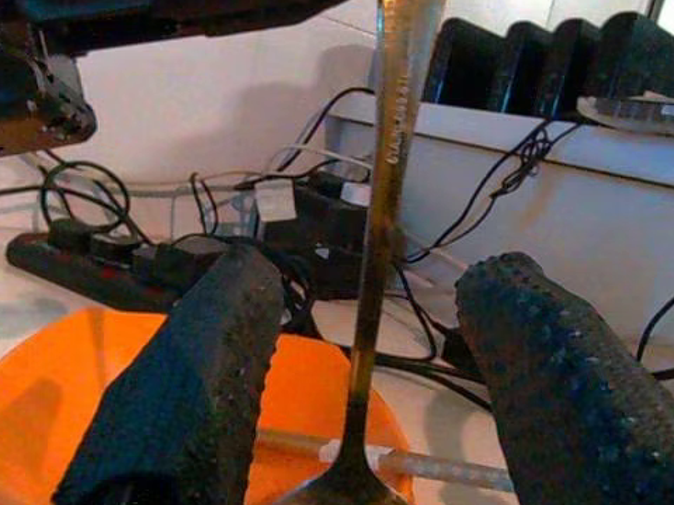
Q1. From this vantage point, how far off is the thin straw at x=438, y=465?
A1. about 22.9 centimetres

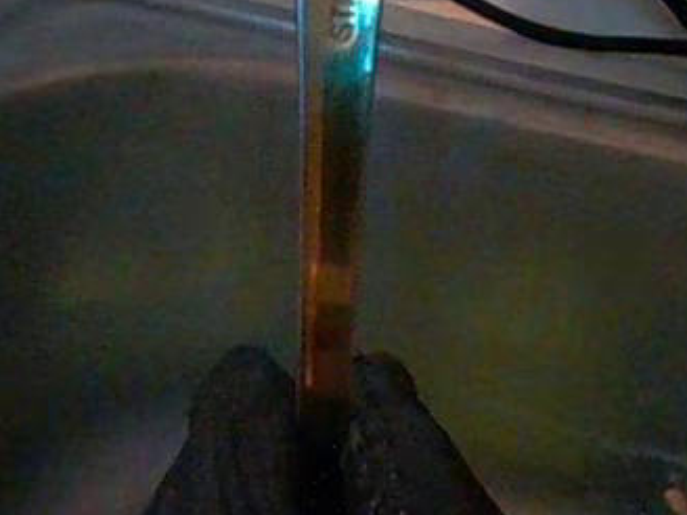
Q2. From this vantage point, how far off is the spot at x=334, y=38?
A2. about 8.0 centimetres

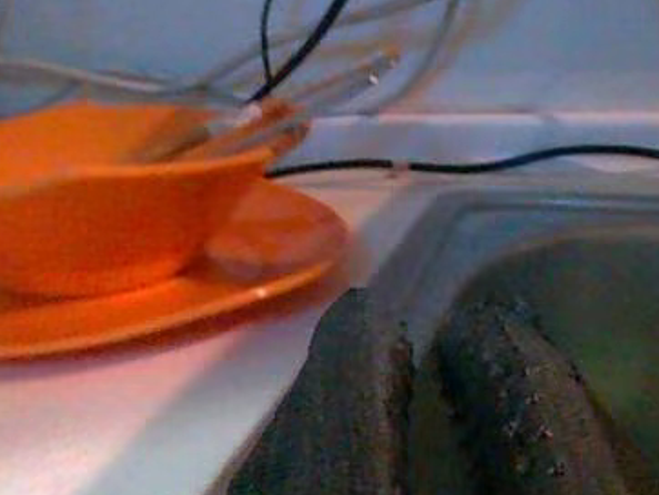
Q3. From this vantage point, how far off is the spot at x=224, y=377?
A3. about 24.2 centimetres

